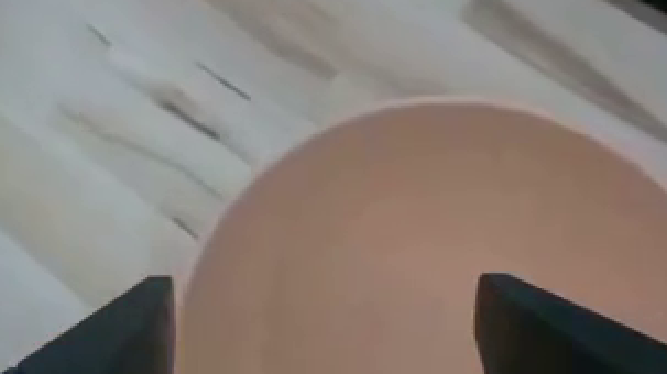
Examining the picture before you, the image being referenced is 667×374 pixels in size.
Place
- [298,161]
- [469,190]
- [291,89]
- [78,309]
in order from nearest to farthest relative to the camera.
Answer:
[298,161] < [469,190] < [78,309] < [291,89]

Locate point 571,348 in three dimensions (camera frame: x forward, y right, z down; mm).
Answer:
(83, 26, 18)

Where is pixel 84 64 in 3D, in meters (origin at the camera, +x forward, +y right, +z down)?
(0.293, -0.105, -0.052)

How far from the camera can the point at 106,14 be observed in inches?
11.86

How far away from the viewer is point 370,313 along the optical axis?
24.9 cm

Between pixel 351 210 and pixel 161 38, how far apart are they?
0.127 meters

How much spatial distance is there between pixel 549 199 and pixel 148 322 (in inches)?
6.18

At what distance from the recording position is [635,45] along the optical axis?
29.3 centimetres

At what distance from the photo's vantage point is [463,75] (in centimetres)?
28.9

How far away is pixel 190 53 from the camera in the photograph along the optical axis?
11.59 inches

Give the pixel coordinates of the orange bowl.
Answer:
(465,306)

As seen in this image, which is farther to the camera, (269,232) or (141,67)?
(141,67)

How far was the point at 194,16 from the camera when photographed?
300 mm

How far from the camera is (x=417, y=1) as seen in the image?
0.987ft

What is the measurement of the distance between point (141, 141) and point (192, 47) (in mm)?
46

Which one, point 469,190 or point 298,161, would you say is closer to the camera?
point 298,161

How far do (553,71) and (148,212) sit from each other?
0.167 meters

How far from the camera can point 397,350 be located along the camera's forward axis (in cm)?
24.9
